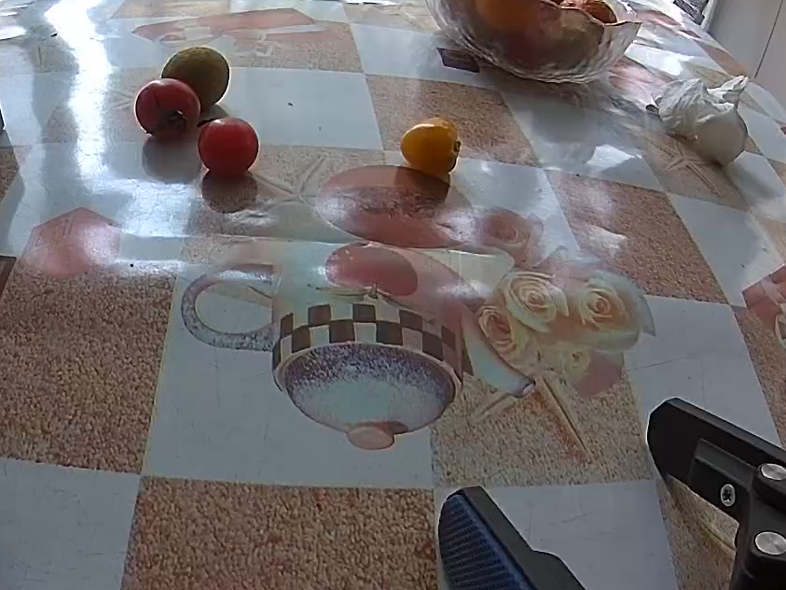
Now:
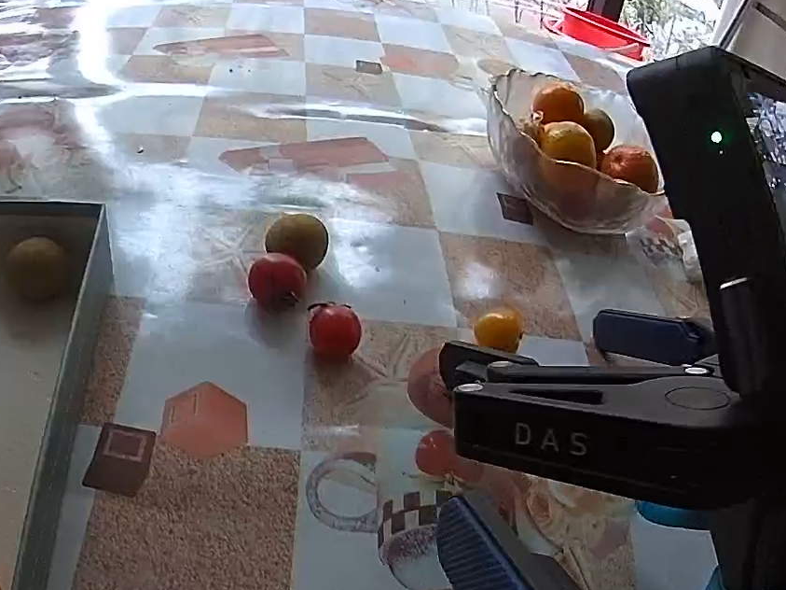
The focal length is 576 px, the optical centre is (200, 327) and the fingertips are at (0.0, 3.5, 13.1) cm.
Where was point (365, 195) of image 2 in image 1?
[284, 49]
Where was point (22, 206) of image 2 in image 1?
out of view
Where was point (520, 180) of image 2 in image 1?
[460, 29]
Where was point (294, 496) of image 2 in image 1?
[165, 311]
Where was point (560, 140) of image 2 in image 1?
out of view
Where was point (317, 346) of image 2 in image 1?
[206, 162]
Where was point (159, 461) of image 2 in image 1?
[15, 284]
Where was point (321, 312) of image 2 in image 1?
[210, 125]
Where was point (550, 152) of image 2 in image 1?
out of view
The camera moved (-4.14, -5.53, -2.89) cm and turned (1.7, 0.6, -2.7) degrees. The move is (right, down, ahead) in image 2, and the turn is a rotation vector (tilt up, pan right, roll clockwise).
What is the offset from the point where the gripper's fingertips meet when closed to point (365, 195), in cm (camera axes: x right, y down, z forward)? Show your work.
Same point in image 1: (284, 49)
Lens distortion: too large to triangulate
Depth by eye ≈ 28.4 cm
Right of the camera ≈ 8.5 cm
Down from the camera ≈ -6.8 cm
From the fingertips = (right, down, depth) - fingertips = (8.5, -6.8, 28.4) - (0.0, 3.5, 13.1) = (8.5, -10.3, 15.3) cm
Is that point where the fingertips would close? no
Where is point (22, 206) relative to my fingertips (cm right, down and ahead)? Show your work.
Same point in image 1: out of view, so can't triangulate
Depth by eye ≈ 23.0 cm
Right of the camera ≈ -7.4 cm
Down from the camera ≈ -5.1 cm
From the fingertips = (right, down, depth) - fingertips = (-7.4, -5.1, 23.0) - (0.0, 3.5, 13.1) = (-7.4, -8.6, 9.9) cm
Is that point where the fingertips would close? no
